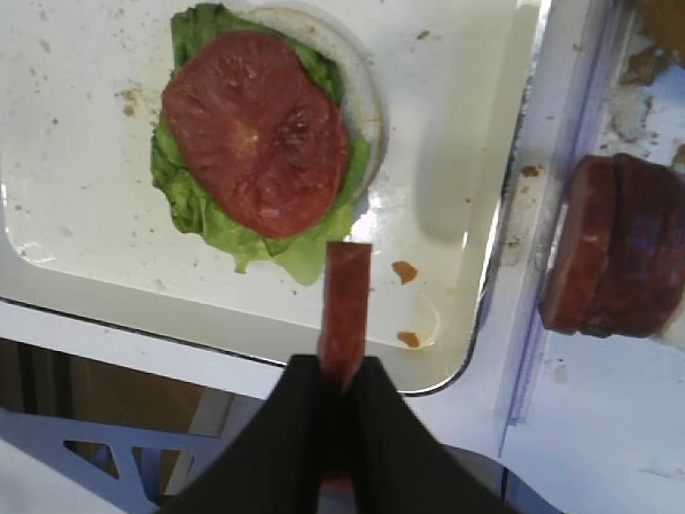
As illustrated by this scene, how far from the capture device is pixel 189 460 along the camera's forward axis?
585 millimetres

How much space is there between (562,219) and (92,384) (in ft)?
4.33

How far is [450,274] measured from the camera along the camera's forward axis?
24.9cm

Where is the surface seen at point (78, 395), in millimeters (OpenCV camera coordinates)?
(-618, 323, 1322)

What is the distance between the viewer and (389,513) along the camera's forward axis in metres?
0.07

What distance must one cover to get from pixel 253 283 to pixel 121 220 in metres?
0.07

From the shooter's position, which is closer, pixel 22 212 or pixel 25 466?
pixel 22 212

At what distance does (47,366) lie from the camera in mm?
1312

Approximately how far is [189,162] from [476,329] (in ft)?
0.44

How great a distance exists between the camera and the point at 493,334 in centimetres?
25.6

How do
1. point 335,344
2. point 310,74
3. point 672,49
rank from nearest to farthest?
point 335,344
point 672,49
point 310,74

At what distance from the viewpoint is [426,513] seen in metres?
0.07

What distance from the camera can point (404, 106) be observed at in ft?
0.75

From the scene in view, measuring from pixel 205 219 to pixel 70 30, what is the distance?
0.355 ft

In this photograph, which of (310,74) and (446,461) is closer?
(446,461)

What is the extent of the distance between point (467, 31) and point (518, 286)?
0.355 ft

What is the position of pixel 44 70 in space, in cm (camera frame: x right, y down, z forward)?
(-13.9, -8.7, 25.9)

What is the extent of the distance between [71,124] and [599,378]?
269 millimetres

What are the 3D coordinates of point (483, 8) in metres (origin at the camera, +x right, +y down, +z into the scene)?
(0.053, -0.094, 0.212)

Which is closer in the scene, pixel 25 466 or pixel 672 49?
pixel 672 49

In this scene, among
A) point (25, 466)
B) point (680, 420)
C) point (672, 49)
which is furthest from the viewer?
point (25, 466)

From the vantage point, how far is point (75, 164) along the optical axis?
0.27 metres

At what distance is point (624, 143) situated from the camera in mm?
219
